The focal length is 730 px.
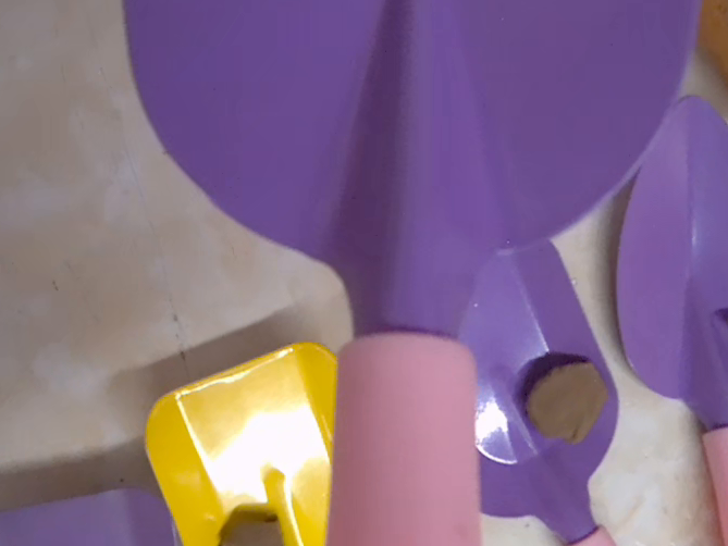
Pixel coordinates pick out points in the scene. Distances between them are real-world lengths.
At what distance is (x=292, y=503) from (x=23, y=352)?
0.343 feet

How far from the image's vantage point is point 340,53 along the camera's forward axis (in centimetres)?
9.5

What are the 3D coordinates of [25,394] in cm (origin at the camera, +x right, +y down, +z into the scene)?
(-11.6, 4.1, 25.4)

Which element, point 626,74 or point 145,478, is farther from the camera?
point 145,478

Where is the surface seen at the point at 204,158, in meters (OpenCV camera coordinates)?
(-0.020, -0.013, 0.098)

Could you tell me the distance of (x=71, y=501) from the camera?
23.0 centimetres

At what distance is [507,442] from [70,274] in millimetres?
164

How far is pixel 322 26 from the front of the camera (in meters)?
0.095

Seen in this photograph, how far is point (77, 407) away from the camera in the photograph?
0.255 meters

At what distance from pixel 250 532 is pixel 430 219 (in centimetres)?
18.2

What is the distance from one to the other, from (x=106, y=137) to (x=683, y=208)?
0.690 feet

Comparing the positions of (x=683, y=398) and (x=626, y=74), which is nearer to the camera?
(x=626, y=74)

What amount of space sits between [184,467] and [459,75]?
18.1cm

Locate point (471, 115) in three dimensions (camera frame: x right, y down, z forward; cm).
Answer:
(1.3, -1.7, 9.2)

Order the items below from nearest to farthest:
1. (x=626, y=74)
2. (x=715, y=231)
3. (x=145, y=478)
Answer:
(x=626, y=74), (x=145, y=478), (x=715, y=231)

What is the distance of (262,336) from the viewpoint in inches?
10.41

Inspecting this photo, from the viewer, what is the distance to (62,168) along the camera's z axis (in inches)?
10.56

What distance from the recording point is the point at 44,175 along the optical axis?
26.7 centimetres

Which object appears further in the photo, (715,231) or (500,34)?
(715,231)

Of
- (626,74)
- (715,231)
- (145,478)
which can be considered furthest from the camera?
(715,231)

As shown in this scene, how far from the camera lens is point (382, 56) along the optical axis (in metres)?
0.093

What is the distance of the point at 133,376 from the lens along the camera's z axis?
0.848ft

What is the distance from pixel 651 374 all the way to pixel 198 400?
163 millimetres
